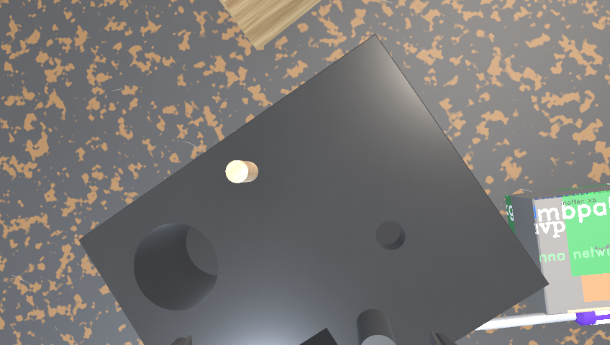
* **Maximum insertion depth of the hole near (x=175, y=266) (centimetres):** 7 cm
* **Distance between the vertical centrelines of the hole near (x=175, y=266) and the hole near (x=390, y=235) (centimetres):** 12 cm
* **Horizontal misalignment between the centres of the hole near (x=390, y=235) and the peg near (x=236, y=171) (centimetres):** 8 cm
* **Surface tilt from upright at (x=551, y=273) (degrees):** 90°
